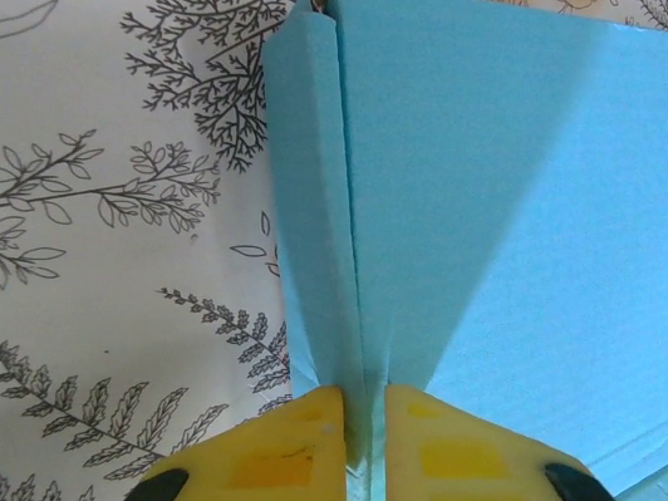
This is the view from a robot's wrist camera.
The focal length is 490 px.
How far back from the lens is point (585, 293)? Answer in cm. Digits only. 11.8
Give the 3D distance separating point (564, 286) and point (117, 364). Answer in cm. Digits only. 9.9
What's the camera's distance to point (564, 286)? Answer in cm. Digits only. 11.4
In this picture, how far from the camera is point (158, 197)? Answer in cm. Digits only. 9.7
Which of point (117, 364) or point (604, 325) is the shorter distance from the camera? point (117, 364)
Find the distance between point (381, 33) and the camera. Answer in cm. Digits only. 8.2
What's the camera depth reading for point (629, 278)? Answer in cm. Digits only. 12.6
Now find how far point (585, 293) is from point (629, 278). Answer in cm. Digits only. 1.9
